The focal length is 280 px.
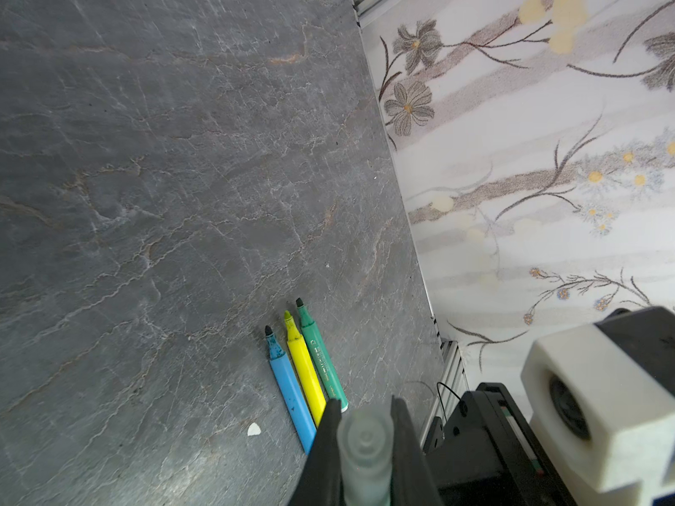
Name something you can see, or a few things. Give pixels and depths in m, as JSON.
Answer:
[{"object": "frosted cap", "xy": [365, 433], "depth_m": 0.075}]

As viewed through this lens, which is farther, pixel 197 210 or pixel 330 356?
pixel 330 356

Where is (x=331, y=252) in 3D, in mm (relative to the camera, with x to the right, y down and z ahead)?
(-4, -1, 344)

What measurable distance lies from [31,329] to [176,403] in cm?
8.2

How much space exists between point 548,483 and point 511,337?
57.7 cm

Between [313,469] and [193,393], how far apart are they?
0.170 m

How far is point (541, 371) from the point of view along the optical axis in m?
0.086

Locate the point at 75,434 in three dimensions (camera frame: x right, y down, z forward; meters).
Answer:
(-0.129, 0.084, 0.157)

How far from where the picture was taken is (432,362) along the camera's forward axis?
0.533 m

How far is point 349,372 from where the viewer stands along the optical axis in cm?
33.2

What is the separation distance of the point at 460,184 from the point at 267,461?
0.543 metres

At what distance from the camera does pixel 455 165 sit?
1.850 feet

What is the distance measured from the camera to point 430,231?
24.75 inches

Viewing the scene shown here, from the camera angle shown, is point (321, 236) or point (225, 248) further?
point (321, 236)

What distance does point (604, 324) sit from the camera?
3.22 inches

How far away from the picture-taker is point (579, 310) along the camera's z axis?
510mm

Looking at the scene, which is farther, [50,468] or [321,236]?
[321,236]

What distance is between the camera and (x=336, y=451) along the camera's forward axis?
0.069 m
